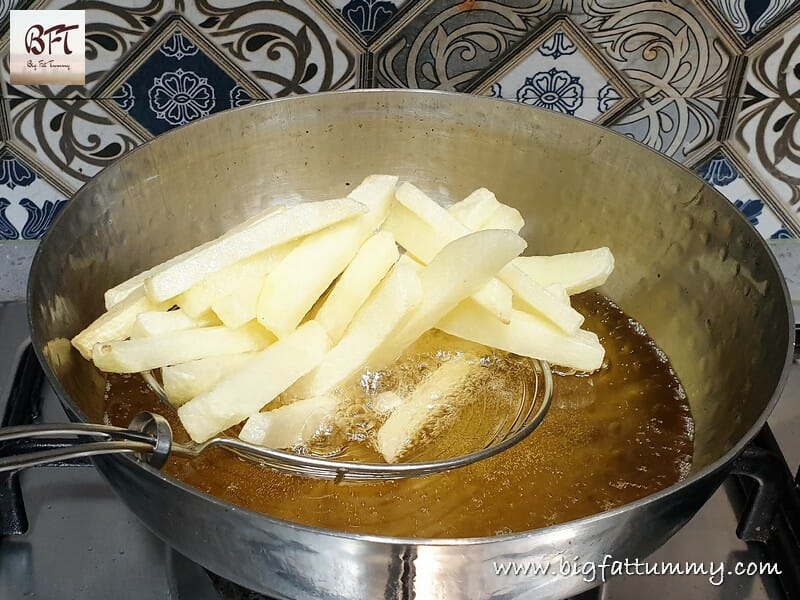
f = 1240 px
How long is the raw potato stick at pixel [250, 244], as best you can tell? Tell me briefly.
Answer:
Roughly 80 mm.
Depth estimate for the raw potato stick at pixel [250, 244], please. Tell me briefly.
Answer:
About 436 mm from the camera.
